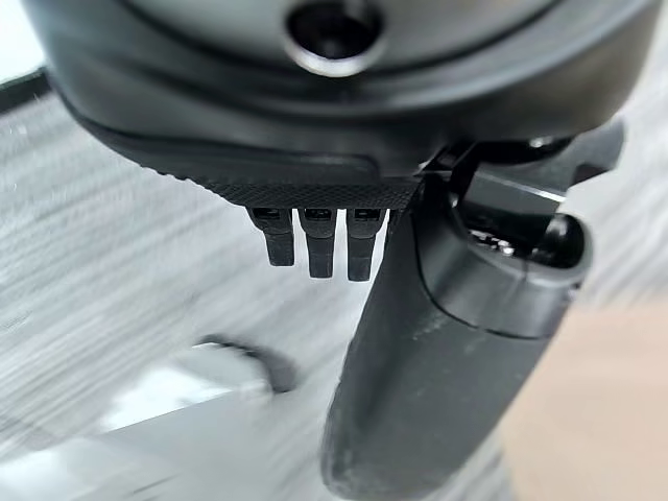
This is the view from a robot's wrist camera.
Range to the point at column 99, row 245?
49.7 centimetres
is the point at column 380, row 434 closer than 17 centimetres to the camera
yep
Find the distance between the point at column 295, row 22 and the point at column 266, row 316.
53.2 centimetres
Could you work out the distance between the point at column 31, row 225 and the point at column 12, row 332?
16.0 centimetres
Let me know the depth of the point at column 266, row 316.
54.2 centimetres
The point at column 31, row 225 is further than the point at column 295, row 22 by how much?
43.5 centimetres
Is the point at column 12, row 332 less than 100 centimetres out from the lens?
yep
